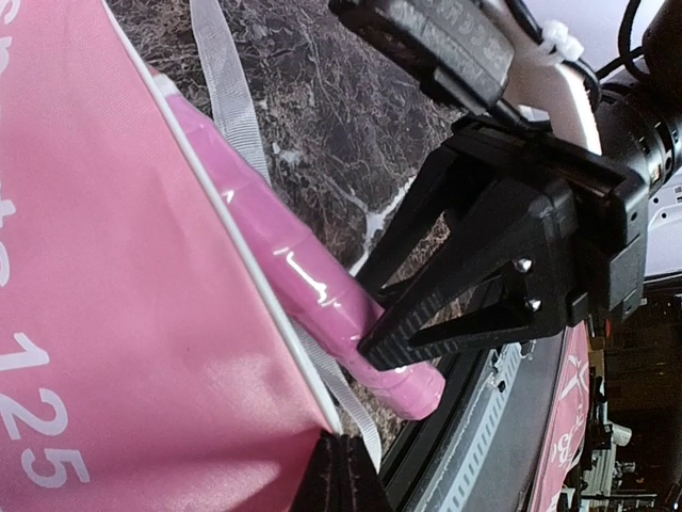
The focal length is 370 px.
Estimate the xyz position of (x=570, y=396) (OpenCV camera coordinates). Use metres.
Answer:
(0.387, 0.225, 0.477)

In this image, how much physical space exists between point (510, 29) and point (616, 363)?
4.724 meters

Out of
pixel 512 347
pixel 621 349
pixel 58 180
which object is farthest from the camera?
pixel 621 349

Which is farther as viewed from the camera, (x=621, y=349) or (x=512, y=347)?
(x=621, y=349)

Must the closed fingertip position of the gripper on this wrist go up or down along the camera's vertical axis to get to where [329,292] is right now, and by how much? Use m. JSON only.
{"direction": "up", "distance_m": 0.042}

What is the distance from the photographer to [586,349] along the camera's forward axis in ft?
2.142

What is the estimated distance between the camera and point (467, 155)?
0.414 feet

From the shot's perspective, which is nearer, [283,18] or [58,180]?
[58,180]

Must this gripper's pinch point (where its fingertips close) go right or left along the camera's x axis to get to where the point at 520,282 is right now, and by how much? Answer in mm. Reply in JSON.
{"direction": "right", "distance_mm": 63}

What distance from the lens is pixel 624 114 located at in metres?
0.105

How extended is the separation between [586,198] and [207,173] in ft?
0.380

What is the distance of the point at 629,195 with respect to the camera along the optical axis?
77mm

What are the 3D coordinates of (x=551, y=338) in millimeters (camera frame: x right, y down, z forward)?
(341, 126, 489)

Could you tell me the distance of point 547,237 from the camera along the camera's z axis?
0.098 meters

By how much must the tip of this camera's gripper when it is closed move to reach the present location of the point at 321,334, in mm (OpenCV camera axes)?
(-6, -28, 32)

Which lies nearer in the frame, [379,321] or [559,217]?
[559,217]

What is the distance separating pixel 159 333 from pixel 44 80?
0.323 ft

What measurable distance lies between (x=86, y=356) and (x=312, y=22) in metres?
0.233

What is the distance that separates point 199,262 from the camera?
0.109 meters

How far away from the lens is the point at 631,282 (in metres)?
0.094

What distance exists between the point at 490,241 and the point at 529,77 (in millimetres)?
56

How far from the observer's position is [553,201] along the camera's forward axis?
0.092 metres

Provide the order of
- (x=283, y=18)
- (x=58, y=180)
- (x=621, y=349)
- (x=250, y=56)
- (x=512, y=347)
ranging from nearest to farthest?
(x=58, y=180) < (x=250, y=56) < (x=283, y=18) < (x=512, y=347) < (x=621, y=349)

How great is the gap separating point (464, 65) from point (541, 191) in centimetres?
4.2

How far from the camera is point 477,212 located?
0.106 metres

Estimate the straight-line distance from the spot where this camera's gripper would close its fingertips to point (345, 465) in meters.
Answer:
0.016

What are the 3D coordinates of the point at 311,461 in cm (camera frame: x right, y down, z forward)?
(-0.5, 4.7, 7.6)
